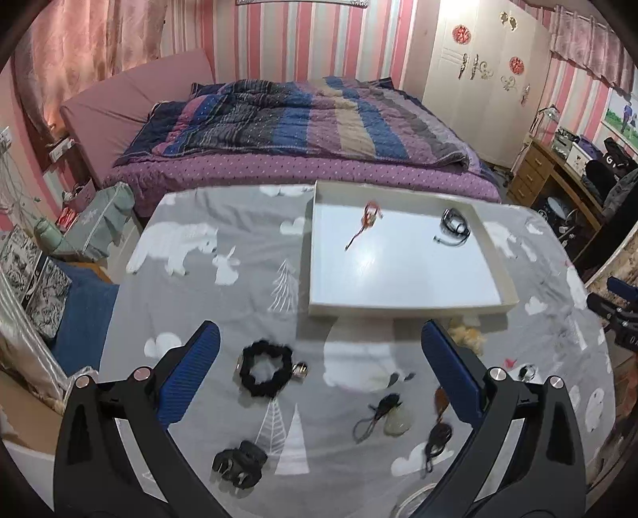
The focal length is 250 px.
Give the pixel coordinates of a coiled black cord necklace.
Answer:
(454, 224)

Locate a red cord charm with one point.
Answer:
(366, 221)

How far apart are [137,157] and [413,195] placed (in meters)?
1.342

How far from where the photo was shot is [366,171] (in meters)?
1.050

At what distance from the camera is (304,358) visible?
0.266 m

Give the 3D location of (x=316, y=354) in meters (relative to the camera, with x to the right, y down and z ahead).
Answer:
(-0.002, 0.116, 0.270)

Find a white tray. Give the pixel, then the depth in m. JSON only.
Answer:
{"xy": [411, 308], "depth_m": 0.278}

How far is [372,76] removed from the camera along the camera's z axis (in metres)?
2.244

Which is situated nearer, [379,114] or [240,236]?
[240,236]

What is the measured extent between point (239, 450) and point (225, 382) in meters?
0.083

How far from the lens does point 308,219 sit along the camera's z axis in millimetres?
407

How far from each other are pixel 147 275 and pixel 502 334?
55.7 centimetres

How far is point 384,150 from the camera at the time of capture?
1076 millimetres

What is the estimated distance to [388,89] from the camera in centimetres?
210.8

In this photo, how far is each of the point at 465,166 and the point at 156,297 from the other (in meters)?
1.420

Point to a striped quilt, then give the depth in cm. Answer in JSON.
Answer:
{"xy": [299, 119], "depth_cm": 125.3}

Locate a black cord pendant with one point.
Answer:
(378, 410)

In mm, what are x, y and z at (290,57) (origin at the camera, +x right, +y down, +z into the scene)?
(-314, -2159, 2048)

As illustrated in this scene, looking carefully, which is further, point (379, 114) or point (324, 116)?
point (379, 114)

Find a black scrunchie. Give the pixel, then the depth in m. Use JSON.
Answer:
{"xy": [265, 368], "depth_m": 0.253}

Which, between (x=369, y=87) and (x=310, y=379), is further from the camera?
(x=369, y=87)

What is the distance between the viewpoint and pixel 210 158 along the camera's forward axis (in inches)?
40.67

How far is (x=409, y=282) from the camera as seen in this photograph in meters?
0.344
